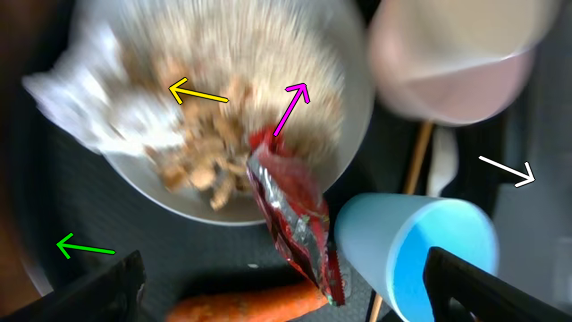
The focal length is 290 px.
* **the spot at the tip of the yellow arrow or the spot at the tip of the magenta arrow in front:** The spot at the tip of the yellow arrow.
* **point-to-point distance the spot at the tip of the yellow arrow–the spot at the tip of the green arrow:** 12.1 cm.
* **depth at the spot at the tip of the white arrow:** 25.6 cm.
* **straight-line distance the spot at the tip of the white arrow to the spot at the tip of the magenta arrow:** 22.3 cm.
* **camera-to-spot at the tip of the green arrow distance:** 18.1 cm.
